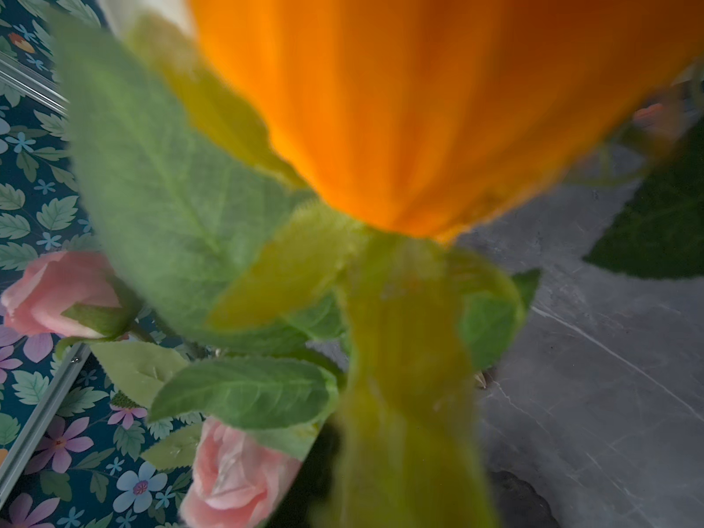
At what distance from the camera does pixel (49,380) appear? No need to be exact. approx. 64 centimetres
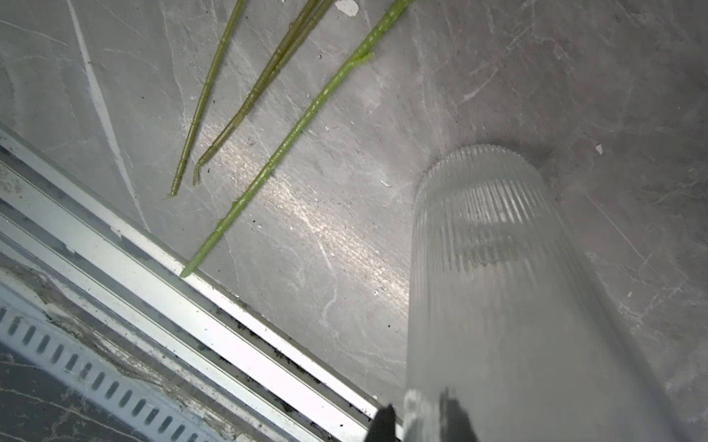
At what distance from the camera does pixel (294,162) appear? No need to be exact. approx. 26 centimetres
